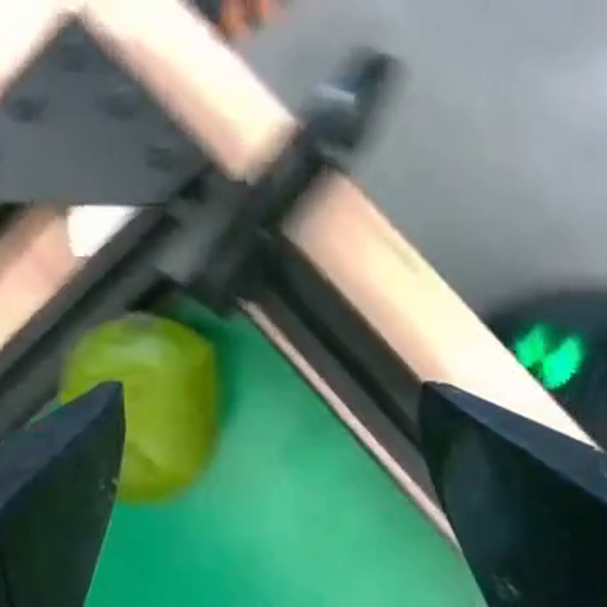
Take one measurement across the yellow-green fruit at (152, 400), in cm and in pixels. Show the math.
Physical span ≈ 4.8 cm
Edge pixels: (106, 323), (197, 475)
Apparent span = √((197 − 106)² + (475 − 323)²) = 177 px
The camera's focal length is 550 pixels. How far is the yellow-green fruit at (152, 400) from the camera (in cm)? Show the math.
Distance from the camera = focal length × physical span ÷ apparent span = 550 × 4.8 ÷ 177 = 14.9 cm
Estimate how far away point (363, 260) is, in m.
0.166
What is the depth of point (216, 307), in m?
0.153
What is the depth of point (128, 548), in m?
0.190
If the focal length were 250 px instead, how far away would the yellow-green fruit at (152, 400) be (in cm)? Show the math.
Distance from the camera = focal length × physical span ÷ apparent span = 250 × 4.8 ÷ 177 = 6.8 cm
